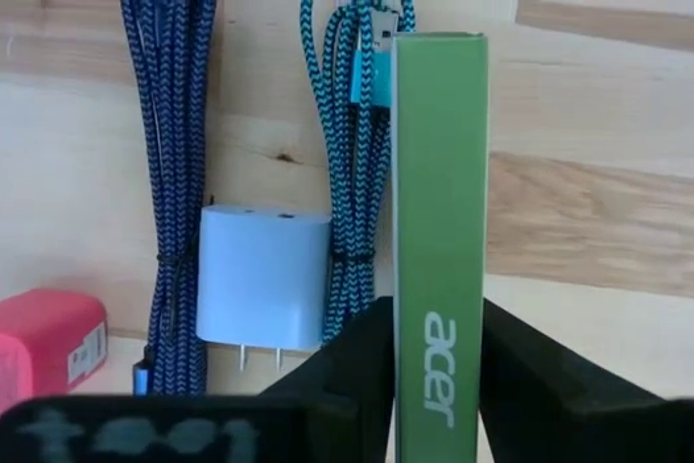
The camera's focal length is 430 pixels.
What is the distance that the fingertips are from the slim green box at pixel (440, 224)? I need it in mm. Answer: 43 mm.
